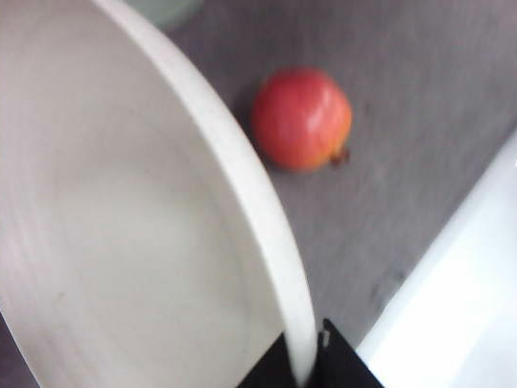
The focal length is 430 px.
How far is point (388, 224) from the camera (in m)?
0.400
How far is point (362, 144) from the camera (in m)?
0.407
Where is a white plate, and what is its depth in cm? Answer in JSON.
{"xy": [149, 278], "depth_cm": 16.8}
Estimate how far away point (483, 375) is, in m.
0.393
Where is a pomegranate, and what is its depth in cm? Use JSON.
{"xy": [300, 115], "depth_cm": 32.8}
